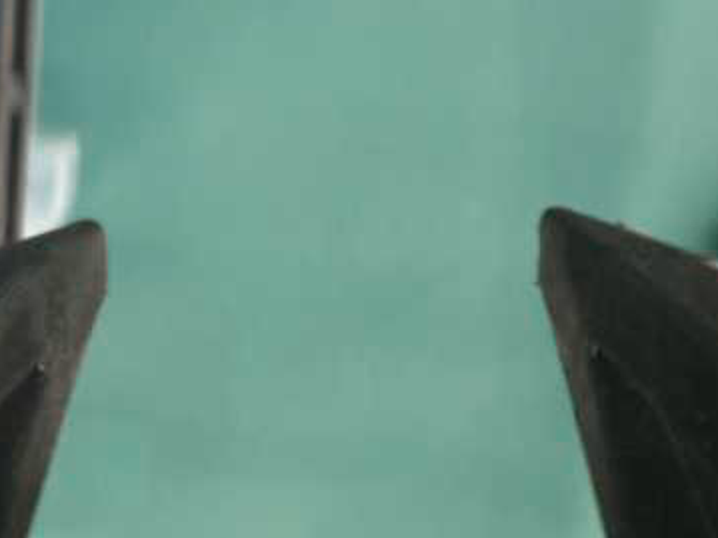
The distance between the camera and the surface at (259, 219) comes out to 392 mm.
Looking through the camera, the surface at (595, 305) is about 131 mm away.
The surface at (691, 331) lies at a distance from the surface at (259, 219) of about 291 mm.
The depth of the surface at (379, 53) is 378 mm.
